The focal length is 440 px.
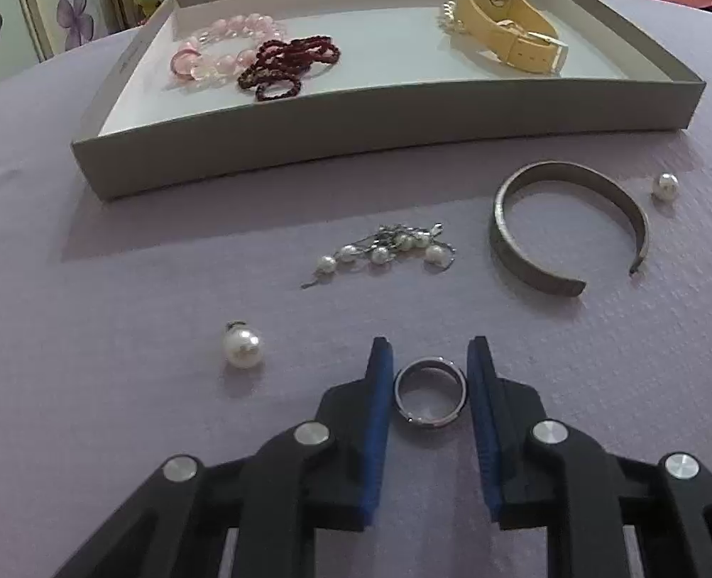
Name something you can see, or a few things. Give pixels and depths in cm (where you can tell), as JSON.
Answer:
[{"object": "small polished silver ring", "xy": [431, 394]}, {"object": "grey open metal cuff", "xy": [568, 226], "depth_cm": 15.9}, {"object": "loose white pearl drop", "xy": [241, 347], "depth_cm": 13.2}, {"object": "dark red bead bracelet", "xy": [287, 63]}, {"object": "shallow grey cardboard tray", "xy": [362, 137], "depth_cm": 17.8}, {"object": "lilac textured cloth", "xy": [78, 322], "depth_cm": 14.9}]

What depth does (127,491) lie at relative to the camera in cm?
11.4

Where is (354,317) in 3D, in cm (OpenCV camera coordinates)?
(-0.1, 0.9, 14.4)

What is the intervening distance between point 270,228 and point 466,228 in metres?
0.076

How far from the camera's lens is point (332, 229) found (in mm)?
165

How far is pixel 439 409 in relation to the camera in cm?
12.4

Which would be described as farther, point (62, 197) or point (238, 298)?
point (62, 197)

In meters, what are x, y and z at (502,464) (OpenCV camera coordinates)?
(0.024, 0.031, 0.069)

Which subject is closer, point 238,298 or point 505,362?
point 505,362

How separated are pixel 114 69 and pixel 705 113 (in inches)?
14.84

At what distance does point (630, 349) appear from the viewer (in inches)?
5.01

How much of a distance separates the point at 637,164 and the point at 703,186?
1.65 inches

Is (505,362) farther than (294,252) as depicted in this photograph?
No

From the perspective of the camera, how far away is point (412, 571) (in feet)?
0.325

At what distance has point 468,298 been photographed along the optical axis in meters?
0.145

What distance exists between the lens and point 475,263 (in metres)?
0.152

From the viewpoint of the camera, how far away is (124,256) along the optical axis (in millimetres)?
165

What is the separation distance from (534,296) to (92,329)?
0.165 meters
